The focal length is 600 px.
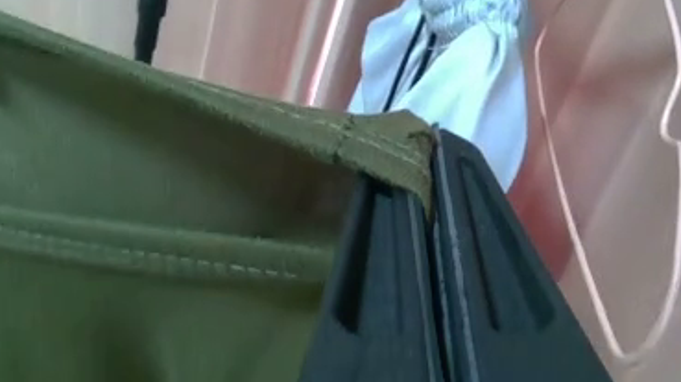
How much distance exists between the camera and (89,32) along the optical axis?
978 mm

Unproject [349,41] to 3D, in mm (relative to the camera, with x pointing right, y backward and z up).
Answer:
(12, -697, 175)

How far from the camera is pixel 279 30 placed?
0.71 metres

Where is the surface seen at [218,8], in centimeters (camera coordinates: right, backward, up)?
(-16.0, -79.8, 24.3)

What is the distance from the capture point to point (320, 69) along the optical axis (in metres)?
0.73

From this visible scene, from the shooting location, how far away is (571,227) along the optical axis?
1.937ft

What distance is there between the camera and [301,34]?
2.331ft

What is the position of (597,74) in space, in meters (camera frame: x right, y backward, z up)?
(0.240, -0.541, 0.108)

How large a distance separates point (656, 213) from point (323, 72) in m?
0.40

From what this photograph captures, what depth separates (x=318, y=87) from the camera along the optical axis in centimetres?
74.3

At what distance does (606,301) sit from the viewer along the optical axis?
1.960 ft

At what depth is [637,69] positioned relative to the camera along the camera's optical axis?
52.2 cm

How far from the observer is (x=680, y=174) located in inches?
20.63
